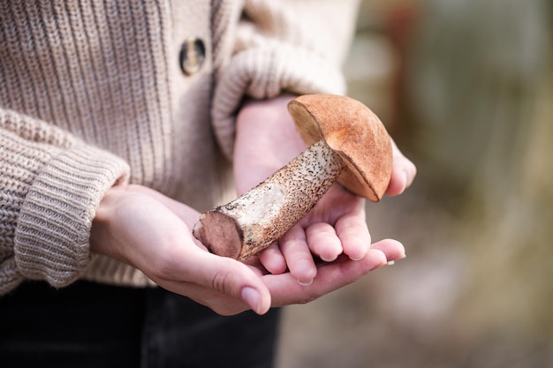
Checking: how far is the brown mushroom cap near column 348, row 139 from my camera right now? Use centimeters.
47.0 centimeters
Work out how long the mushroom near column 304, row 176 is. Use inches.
4.7 inches
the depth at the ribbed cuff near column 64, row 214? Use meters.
0.444 meters
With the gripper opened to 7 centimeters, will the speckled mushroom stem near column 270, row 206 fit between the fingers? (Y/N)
Y
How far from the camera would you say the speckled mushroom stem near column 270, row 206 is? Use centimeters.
47.1 centimeters
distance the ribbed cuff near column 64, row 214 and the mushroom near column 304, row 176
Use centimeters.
13.8 centimeters
